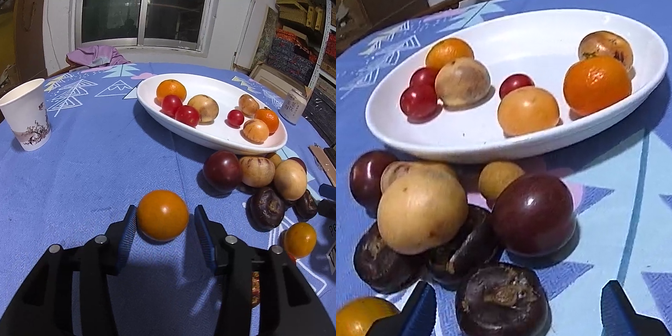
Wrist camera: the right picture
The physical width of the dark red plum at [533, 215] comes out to 1.5 inches.
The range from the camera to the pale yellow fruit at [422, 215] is 5.5 inches.
